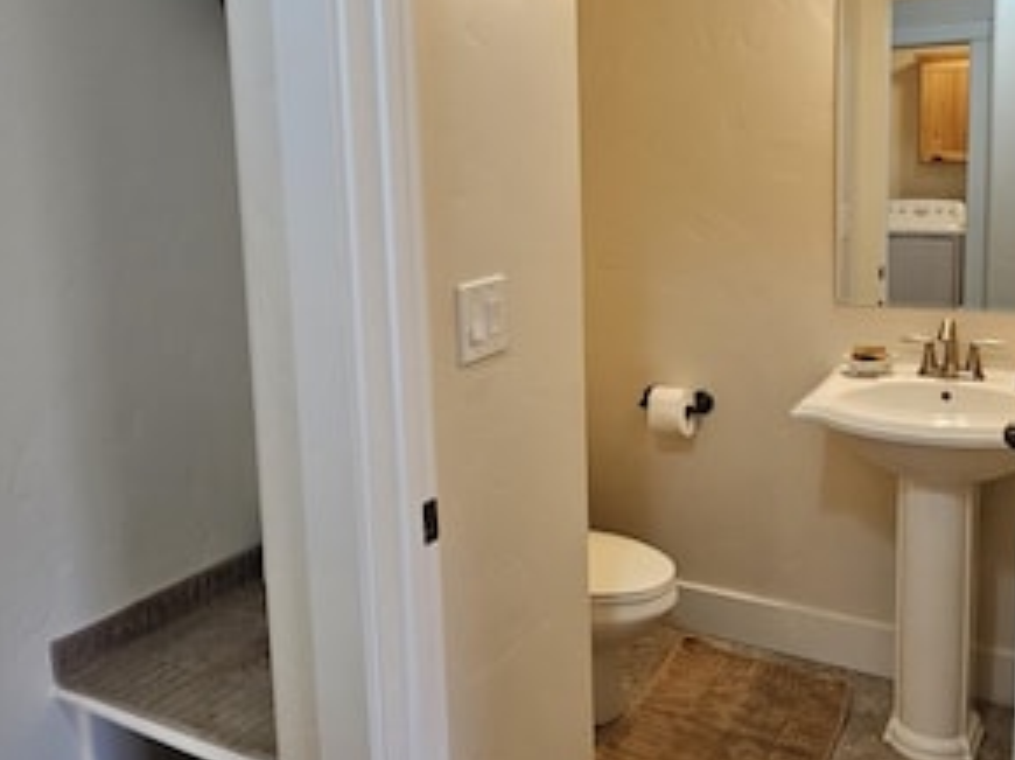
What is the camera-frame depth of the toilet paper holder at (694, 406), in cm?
242.6
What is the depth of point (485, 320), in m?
1.299
